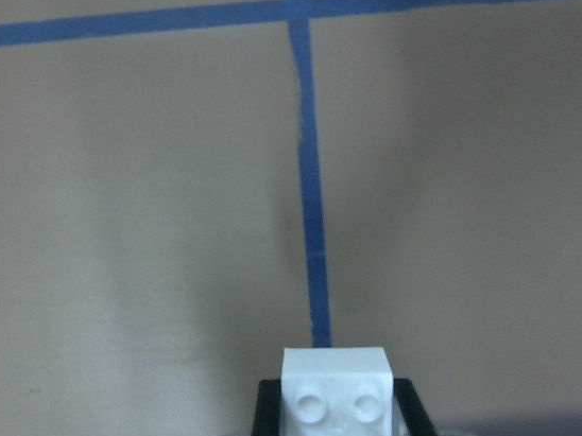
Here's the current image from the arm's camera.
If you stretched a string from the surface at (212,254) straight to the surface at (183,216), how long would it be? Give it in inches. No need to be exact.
1 inch.

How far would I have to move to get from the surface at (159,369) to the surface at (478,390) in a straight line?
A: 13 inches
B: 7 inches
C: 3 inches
B

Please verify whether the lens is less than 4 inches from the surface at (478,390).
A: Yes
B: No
B

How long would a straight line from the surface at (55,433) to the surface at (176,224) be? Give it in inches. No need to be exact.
5 inches.

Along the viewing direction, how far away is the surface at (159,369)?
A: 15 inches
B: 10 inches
B

